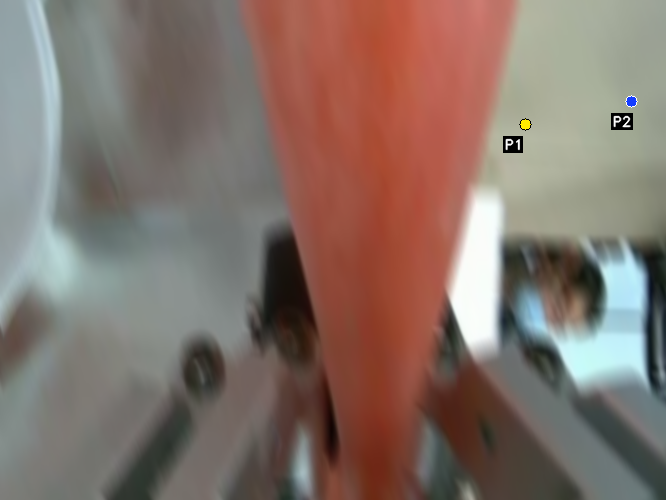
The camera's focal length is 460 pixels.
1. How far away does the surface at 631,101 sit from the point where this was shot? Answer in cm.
53.6
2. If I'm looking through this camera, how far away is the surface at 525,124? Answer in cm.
57.6
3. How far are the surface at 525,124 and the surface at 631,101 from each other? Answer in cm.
10.9
